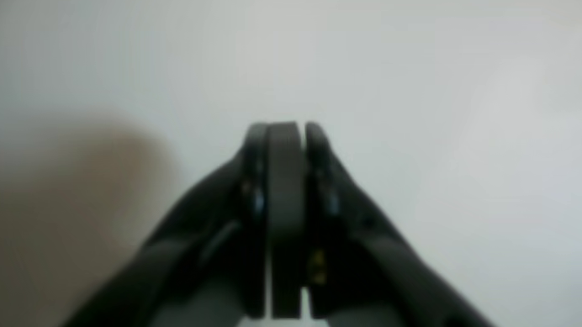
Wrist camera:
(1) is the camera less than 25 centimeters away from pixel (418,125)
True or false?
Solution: true
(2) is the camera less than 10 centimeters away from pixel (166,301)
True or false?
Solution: true
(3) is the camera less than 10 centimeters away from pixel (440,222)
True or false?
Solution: false
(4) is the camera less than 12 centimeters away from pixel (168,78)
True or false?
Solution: false
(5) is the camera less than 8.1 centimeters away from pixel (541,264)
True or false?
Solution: false
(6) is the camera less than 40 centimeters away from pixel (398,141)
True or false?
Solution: true
